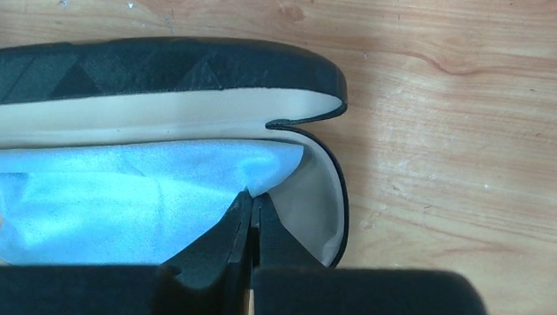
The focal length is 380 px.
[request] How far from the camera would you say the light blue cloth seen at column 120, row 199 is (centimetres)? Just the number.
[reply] 16
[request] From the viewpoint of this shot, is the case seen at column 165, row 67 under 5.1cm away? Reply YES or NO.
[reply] NO
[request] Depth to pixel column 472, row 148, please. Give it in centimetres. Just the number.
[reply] 14
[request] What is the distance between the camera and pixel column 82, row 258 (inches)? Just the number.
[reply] 6
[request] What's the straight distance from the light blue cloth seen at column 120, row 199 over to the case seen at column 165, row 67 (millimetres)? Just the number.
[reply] 81
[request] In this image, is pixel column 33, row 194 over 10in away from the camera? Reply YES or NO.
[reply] NO
